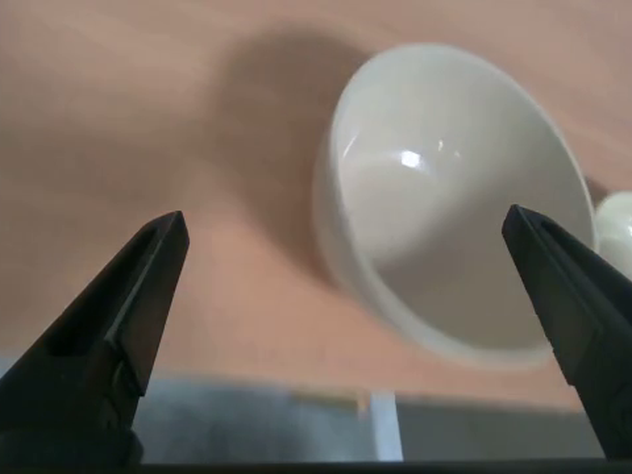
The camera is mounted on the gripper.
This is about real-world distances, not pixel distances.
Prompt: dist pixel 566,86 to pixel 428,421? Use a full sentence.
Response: The direct distance between pixel 566,86 and pixel 428,421 works out to 64.7 centimeters.

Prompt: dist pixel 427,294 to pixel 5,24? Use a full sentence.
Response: The direct distance between pixel 427,294 and pixel 5,24 works out to 22.3 centimeters.

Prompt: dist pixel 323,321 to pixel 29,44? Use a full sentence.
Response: The direct distance between pixel 323,321 and pixel 29,44 works out to 17.6 centimeters.

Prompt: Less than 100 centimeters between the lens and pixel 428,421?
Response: yes

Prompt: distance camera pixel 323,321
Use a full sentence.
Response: The scene depth at pixel 323,321 is 20.0 centimeters.

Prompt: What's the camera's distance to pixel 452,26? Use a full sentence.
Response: The camera is separated from pixel 452,26 by 33.4 centimeters.

